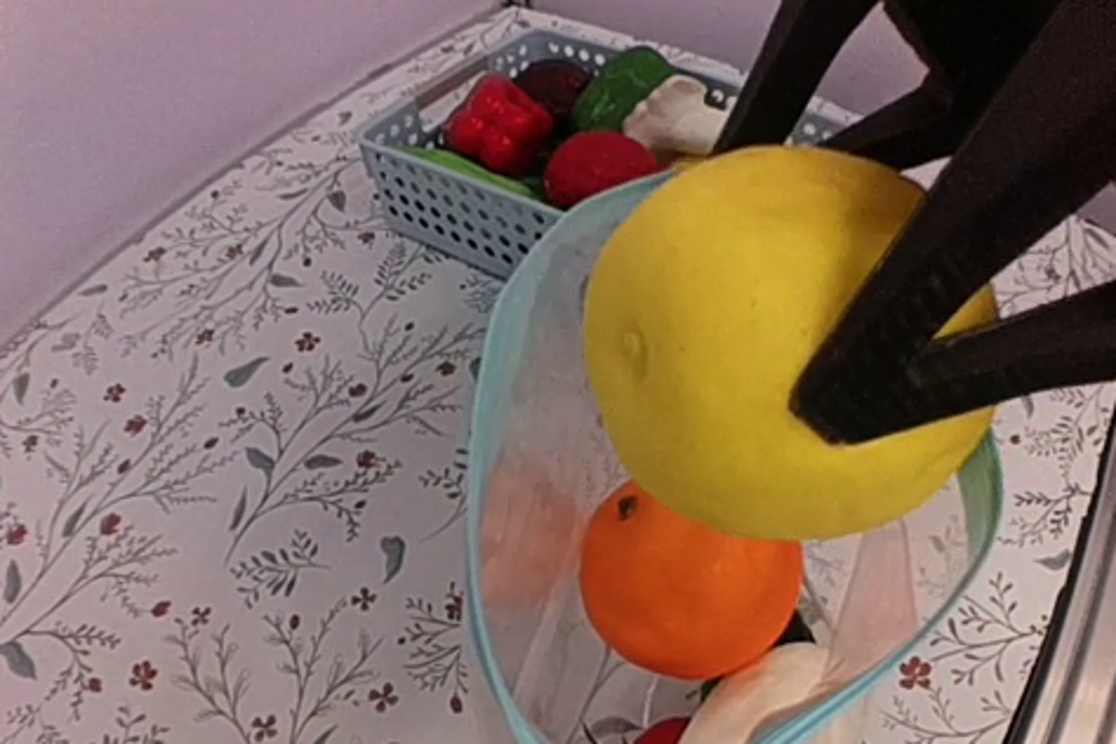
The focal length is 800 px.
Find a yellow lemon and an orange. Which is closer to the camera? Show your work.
Yellow lemon: pixel (731, 271), depth: about 11.8 cm
Orange: pixel (683, 596), depth: about 24.4 cm
Depths: 11.8 < 24.4
Closer to the camera: yellow lemon
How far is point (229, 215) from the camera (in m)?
0.57
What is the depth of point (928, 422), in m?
0.12
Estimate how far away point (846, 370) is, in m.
0.11
